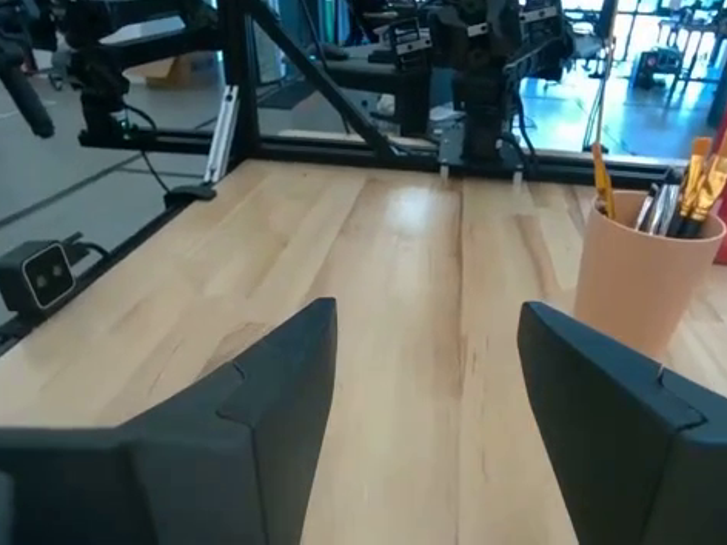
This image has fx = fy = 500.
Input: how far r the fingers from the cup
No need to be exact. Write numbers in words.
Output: Twenty-five centimetres
